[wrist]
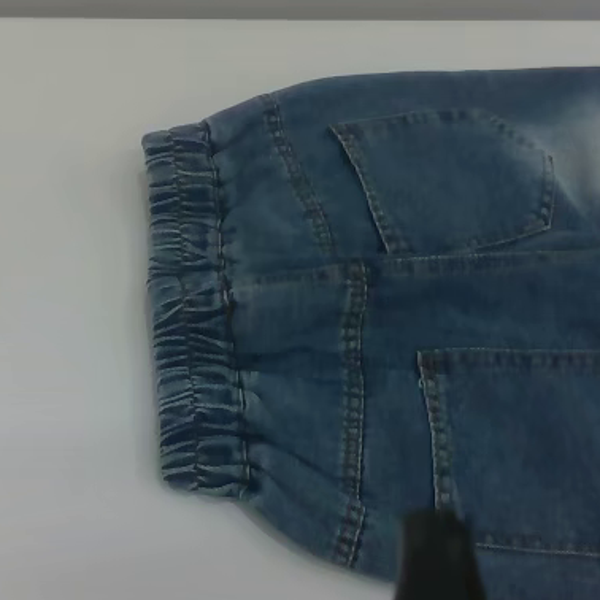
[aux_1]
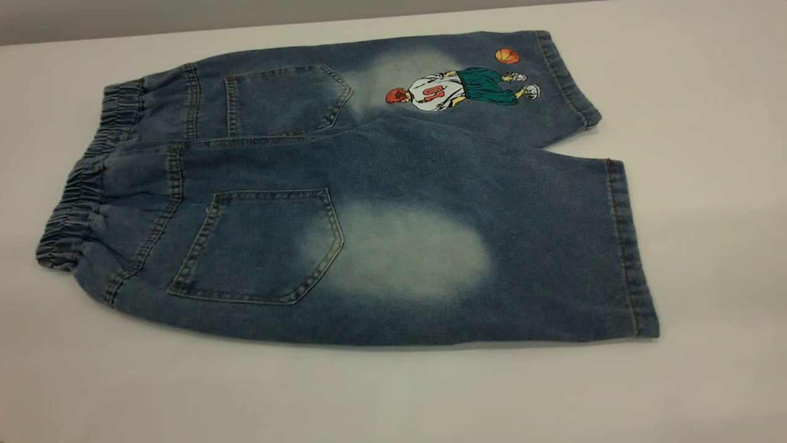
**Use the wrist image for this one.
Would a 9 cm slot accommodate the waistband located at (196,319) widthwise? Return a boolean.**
True

